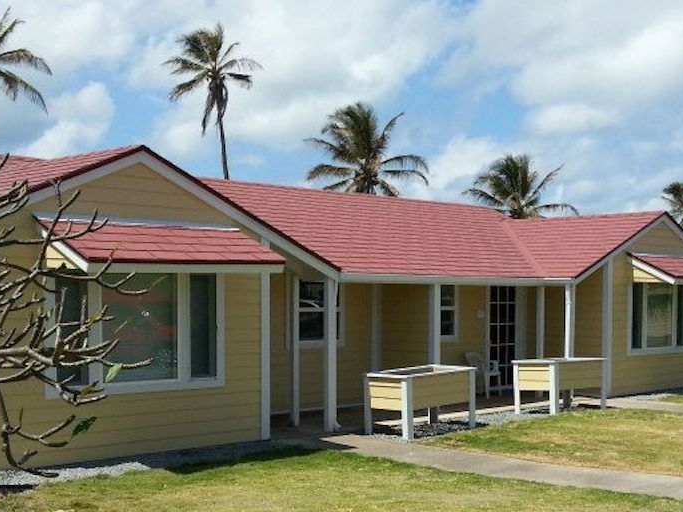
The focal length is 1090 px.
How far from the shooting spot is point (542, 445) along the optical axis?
14.2 m

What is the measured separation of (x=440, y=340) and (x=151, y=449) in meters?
7.18

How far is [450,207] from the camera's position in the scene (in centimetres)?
2232

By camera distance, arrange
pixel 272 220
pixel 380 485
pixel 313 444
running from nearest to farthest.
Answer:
pixel 380 485, pixel 313 444, pixel 272 220

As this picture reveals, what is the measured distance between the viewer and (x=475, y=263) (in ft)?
63.0

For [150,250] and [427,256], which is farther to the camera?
[427,256]

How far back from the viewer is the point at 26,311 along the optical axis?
12.1 m

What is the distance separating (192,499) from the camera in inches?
411

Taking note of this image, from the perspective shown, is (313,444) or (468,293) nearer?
(313,444)

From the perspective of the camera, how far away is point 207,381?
1348 cm

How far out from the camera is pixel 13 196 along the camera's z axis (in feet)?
13.8

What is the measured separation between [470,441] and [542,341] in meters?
5.80

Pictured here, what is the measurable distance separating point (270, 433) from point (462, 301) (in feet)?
20.1

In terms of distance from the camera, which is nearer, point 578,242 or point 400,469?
point 400,469

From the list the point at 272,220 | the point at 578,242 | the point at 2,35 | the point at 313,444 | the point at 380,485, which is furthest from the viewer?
the point at 2,35

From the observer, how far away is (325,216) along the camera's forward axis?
18.9 m

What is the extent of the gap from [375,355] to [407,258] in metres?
1.87

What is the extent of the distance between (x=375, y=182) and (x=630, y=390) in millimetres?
26475

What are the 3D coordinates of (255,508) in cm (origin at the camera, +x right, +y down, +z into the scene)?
(-78, 231, 1003)

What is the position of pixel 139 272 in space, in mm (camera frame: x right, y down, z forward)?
(-2281, 187, 12451)

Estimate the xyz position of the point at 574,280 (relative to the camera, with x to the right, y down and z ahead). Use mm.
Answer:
(4115, 433, 19211)

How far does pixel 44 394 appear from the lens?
1200 cm

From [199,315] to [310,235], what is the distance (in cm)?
429
